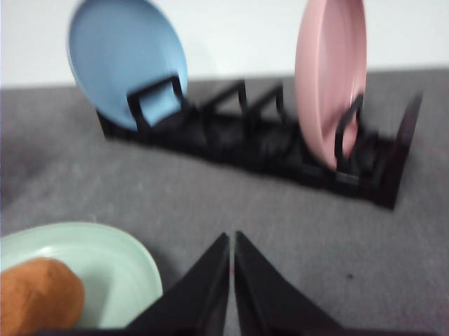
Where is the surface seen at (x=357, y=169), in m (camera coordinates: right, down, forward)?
(0.130, 0.003, 0.325)

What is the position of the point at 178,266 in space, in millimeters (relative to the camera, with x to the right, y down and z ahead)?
(-44, 84, 267)

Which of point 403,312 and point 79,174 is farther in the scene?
point 79,174

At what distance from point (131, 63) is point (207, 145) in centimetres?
19.1

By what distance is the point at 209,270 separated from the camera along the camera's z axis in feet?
0.304

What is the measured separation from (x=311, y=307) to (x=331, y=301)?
0.576 feet

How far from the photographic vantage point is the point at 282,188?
1.137 feet

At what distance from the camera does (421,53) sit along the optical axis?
65.1 centimetres

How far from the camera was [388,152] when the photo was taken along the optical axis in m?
0.375

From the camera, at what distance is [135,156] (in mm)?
431

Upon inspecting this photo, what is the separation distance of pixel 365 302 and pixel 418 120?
0.331 metres

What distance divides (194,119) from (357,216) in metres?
0.297

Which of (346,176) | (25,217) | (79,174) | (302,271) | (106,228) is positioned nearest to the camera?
(302,271)

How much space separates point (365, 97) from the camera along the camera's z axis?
54.3 cm

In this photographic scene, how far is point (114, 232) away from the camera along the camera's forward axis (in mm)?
270

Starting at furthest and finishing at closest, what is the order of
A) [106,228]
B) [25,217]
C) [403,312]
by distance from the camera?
[25,217]
[106,228]
[403,312]

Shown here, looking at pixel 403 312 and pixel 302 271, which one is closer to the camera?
pixel 403 312

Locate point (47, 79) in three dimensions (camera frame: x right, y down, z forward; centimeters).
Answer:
(-43.7, -21.1, 76.3)

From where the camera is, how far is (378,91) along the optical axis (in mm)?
564

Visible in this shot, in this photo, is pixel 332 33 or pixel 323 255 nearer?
pixel 323 255

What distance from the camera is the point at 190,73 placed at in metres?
0.721

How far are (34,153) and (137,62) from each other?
7.87 inches

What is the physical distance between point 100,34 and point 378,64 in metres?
0.543
